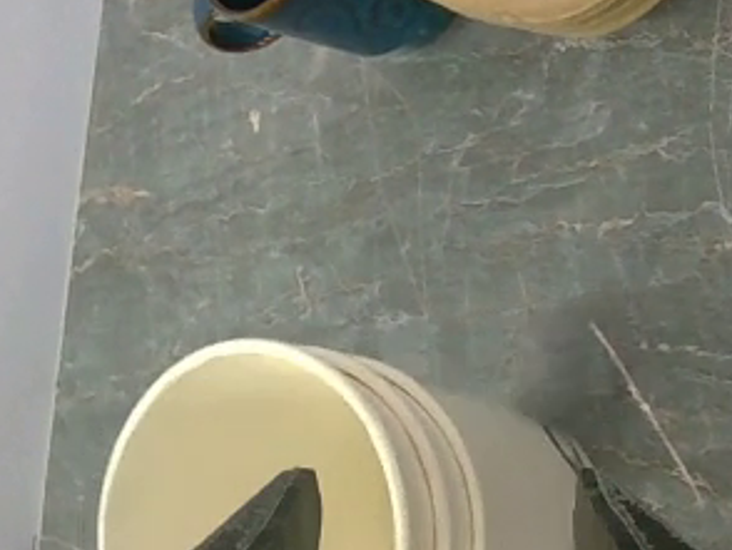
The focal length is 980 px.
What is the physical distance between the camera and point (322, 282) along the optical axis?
417 mm

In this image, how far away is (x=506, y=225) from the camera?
34.7 cm

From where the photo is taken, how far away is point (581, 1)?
25.7 centimetres

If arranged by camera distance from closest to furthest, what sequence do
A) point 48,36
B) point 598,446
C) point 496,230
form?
point 598,446, point 496,230, point 48,36

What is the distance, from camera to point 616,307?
0.312m

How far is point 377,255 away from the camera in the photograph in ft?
1.293

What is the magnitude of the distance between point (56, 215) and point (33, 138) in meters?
0.049

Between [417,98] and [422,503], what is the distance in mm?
218

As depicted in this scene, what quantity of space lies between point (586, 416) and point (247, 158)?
21.3 cm

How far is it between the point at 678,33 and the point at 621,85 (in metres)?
0.024

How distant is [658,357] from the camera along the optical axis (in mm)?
300

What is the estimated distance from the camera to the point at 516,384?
1.119 ft

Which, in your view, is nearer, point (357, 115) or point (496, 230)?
point (496, 230)

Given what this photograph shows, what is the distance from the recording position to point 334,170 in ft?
1.355

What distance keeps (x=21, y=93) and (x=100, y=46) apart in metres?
0.084

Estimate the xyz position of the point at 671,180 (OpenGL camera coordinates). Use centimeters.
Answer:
(9.6, 2.9, -30.0)

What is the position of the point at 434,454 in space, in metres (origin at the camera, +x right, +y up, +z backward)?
(0.015, -0.038, -0.203)

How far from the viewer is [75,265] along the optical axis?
0.567 metres

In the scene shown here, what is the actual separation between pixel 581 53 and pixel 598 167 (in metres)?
0.039

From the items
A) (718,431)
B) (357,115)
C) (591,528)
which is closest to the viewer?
(591,528)

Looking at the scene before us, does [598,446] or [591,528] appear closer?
[591,528]

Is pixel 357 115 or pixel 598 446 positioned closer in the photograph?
pixel 598 446

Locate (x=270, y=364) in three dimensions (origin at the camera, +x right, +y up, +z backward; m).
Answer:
(-0.022, -0.021, -0.227)
